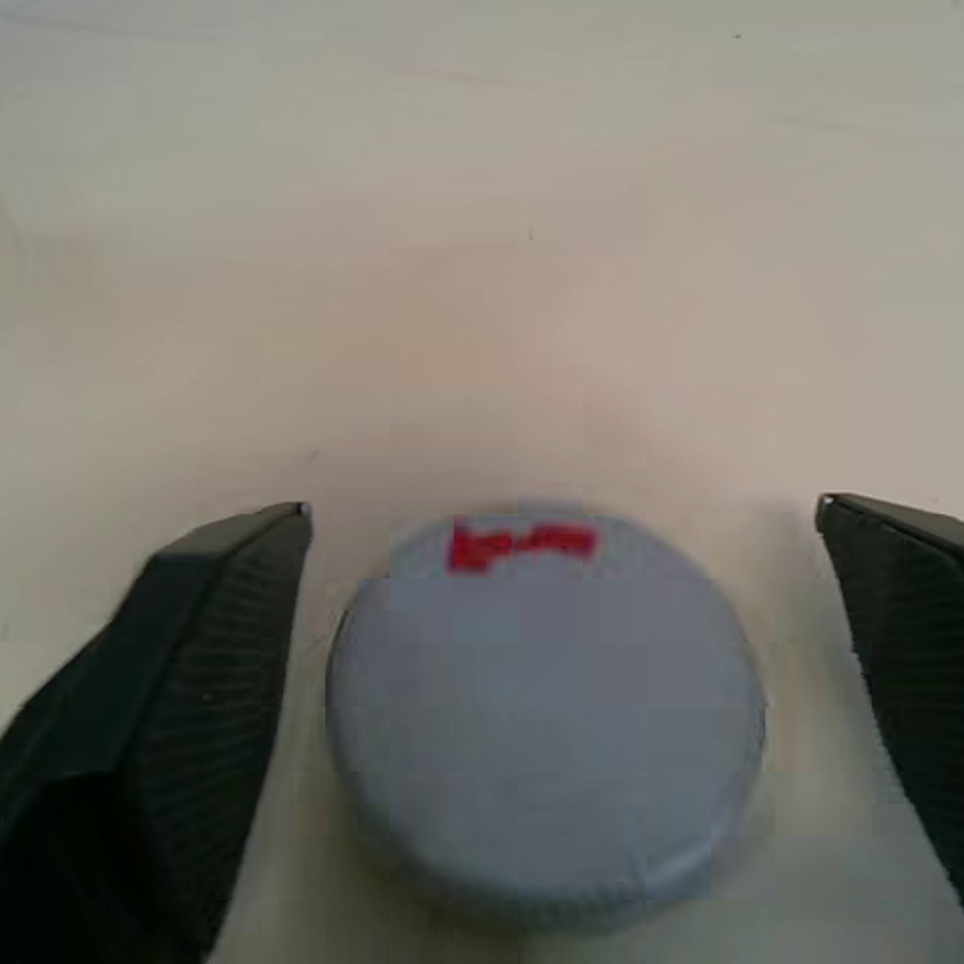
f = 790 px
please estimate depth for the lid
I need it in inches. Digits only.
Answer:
3
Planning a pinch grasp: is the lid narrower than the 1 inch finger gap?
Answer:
No
